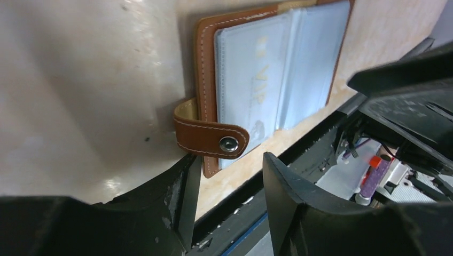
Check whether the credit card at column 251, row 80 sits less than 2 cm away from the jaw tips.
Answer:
no
